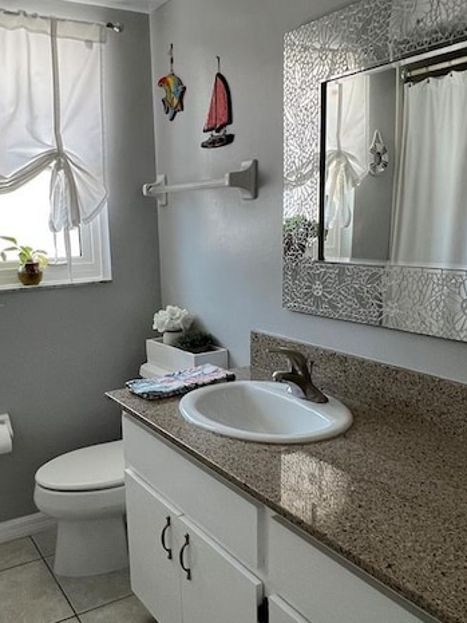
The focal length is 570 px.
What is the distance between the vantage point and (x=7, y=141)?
2.15 metres

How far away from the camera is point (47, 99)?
7.35 feet

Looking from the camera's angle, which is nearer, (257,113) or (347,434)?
(347,434)

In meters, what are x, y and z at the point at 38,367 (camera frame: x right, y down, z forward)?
(-0.84, 0.24, 2.37)

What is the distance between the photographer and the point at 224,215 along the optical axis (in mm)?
2134

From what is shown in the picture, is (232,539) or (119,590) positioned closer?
(232,539)

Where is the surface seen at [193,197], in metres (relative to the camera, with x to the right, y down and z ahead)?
(-0.17, -0.45, 2.31)

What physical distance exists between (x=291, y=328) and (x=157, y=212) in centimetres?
100

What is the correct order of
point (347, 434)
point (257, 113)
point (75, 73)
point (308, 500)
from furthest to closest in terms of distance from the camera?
point (75, 73) > point (257, 113) > point (347, 434) > point (308, 500)

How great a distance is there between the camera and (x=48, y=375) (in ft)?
7.88

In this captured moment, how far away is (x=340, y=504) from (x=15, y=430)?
1707 millimetres

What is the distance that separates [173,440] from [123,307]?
1242mm

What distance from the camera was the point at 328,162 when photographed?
1.69 m

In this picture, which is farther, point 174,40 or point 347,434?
point 174,40

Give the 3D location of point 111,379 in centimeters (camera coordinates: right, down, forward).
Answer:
(-57, 32, 257)

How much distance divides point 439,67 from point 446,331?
0.60 metres

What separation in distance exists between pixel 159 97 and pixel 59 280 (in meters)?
0.88

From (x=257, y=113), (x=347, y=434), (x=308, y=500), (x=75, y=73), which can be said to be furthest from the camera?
(x=75, y=73)

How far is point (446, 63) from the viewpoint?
137 centimetres

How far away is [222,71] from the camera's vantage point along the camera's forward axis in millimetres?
2047

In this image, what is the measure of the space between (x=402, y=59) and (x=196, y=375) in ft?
3.47

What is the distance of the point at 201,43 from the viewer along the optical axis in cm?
215

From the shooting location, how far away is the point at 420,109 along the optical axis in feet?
4.71
